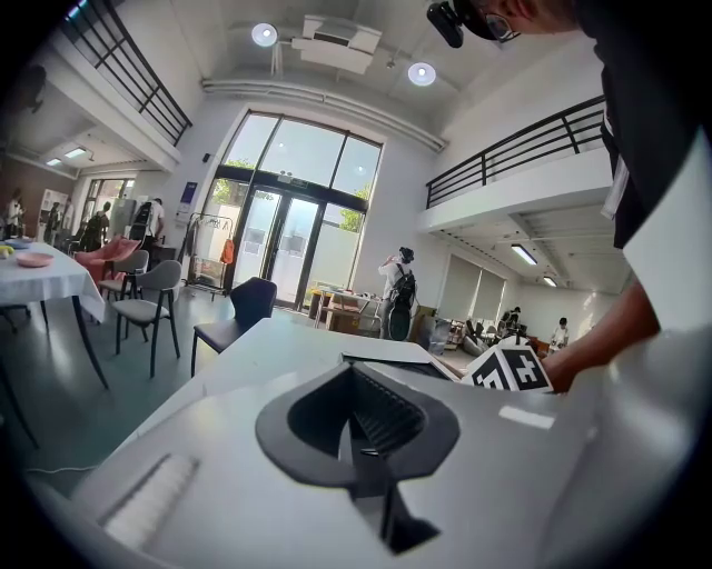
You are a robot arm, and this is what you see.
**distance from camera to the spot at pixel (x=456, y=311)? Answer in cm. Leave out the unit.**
453.5

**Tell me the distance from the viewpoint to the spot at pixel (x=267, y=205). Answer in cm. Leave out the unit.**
323.9

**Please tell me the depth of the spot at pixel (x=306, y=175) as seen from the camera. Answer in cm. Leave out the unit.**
340.4

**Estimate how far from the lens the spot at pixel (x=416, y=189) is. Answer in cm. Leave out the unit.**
385.4

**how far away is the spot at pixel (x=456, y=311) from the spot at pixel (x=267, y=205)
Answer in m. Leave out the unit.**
5.742

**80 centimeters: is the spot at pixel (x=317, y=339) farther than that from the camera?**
No

